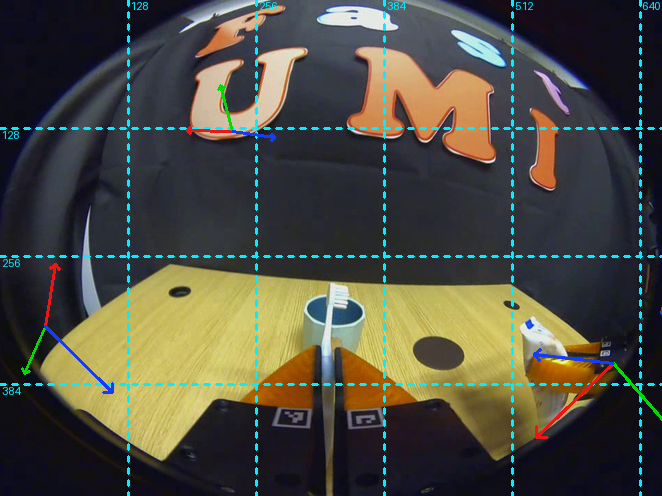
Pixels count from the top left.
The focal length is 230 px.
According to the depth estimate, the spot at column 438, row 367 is 271 mm from the camera.
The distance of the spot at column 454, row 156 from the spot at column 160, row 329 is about 743 mm.
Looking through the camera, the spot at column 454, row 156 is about 421 mm away.
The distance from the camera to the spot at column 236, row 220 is 512 mm.
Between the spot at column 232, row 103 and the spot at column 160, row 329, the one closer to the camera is the spot at column 160, row 329.
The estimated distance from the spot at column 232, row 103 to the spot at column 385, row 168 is 418 mm.
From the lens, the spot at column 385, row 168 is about 447 mm away.
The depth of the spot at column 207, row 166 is 462 mm.
